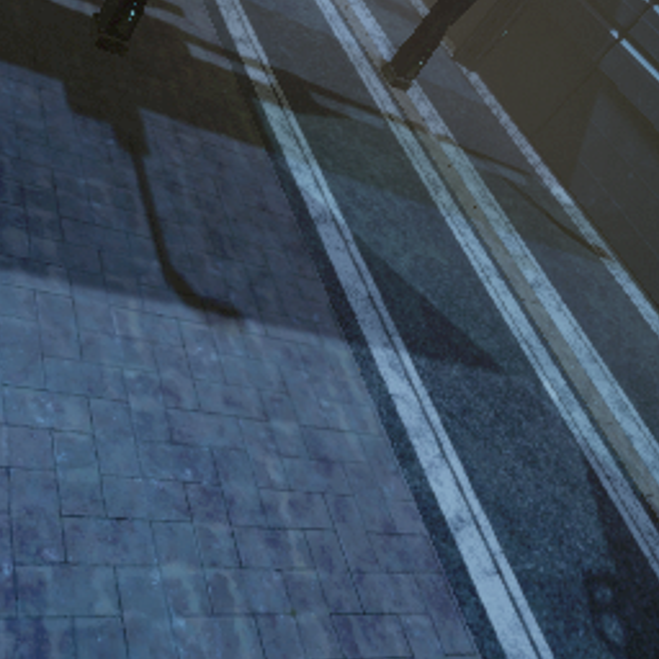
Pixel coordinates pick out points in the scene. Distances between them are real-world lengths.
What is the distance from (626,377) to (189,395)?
30.9 feet

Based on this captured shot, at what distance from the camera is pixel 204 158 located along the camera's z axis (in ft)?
38.1

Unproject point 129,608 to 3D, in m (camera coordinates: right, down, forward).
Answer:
(-1.60, 2.18, 6.37)

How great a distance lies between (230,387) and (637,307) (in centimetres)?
1165

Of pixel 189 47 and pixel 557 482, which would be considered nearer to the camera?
pixel 557 482

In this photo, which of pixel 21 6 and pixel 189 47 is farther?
pixel 189 47

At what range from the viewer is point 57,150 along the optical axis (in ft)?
31.7

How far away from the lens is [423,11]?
2481 cm

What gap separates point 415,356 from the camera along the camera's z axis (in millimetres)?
11451

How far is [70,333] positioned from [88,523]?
2064 millimetres

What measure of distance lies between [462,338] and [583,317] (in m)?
4.19

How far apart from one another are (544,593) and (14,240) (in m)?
6.97

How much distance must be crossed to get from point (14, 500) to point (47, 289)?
2489 mm

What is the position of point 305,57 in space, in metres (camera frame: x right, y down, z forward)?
(-0.59, -5.52, 16.62)

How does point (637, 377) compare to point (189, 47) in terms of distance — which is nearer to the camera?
point (189, 47)

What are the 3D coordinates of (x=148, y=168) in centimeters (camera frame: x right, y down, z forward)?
(-244, -213, 1058)

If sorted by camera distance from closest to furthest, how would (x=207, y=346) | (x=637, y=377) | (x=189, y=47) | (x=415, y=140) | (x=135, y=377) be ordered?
1. (x=135, y=377)
2. (x=207, y=346)
3. (x=189, y=47)
4. (x=637, y=377)
5. (x=415, y=140)

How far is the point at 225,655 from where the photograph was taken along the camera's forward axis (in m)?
6.64

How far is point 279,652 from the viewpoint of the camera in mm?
6992

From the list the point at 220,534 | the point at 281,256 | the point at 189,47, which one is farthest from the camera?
the point at 189,47

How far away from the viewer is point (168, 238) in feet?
32.3

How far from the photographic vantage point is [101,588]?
6321 millimetres

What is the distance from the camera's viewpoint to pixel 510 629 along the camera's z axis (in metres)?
8.98
